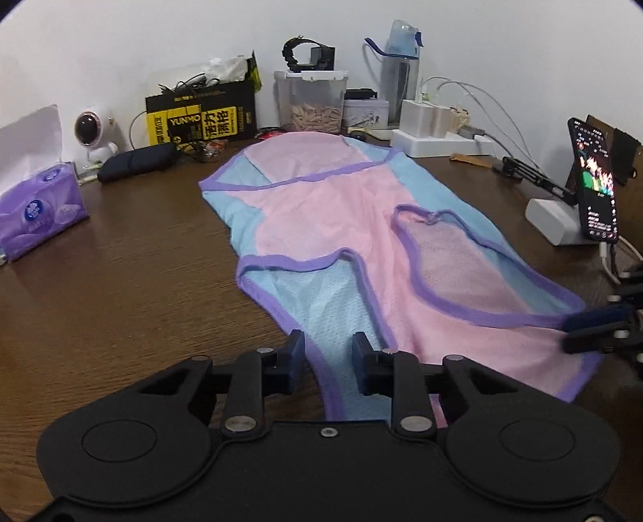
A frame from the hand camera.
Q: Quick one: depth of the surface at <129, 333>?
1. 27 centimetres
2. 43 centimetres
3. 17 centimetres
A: 3
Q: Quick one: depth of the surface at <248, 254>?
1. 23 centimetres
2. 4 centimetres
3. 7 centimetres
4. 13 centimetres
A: 1
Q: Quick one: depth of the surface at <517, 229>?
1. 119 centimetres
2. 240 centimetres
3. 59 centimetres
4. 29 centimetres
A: 4
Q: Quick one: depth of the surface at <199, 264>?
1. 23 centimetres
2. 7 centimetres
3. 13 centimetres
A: 1
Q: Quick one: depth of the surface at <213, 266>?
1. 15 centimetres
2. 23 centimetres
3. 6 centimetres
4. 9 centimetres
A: 2
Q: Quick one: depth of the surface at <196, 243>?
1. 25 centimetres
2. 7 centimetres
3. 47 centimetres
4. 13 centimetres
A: 1
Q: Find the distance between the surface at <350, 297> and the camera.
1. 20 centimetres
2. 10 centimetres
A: 1
